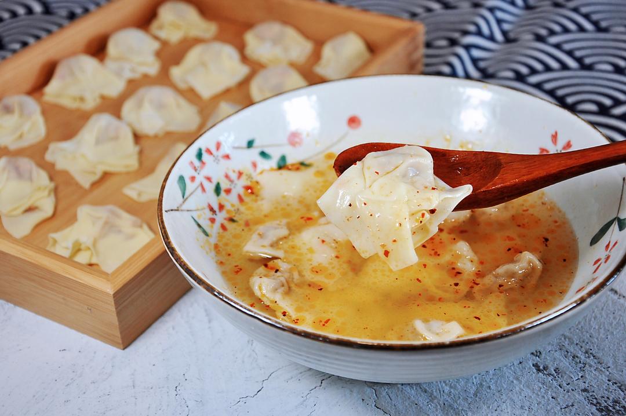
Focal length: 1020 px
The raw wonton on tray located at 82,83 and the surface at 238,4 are one hundred forty millimetres apart.
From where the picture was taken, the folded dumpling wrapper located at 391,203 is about four hundred fourteen millimetres away.
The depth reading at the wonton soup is four hundred twelve millimetres.
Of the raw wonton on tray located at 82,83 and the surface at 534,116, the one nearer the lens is the surface at 534,116.
